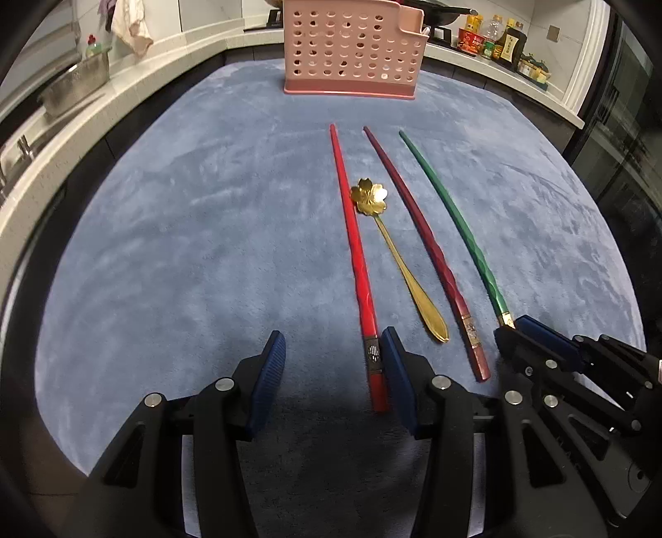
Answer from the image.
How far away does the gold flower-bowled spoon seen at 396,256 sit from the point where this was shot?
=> 6.1 inches
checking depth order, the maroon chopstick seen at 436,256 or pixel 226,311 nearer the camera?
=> Pixel 226,311
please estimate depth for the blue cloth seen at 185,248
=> 5.9 inches
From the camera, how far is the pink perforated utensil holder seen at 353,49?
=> 8.9 inches
